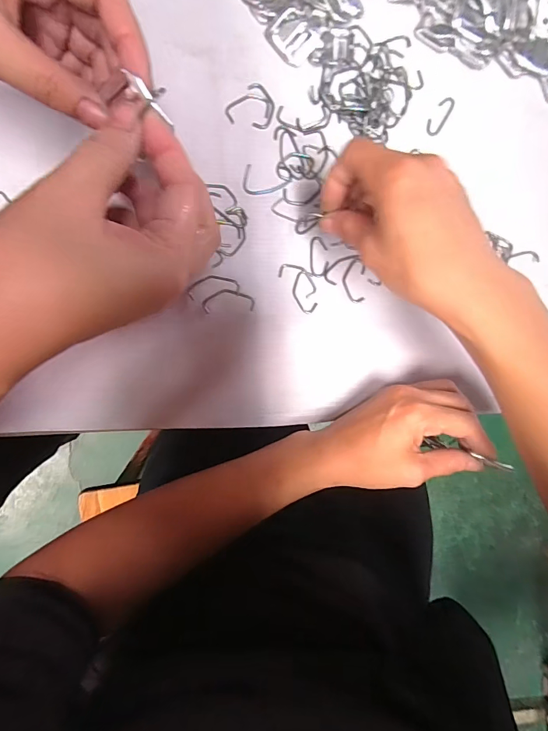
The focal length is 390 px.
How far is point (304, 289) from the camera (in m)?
0.31
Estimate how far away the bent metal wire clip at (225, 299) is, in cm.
30.0
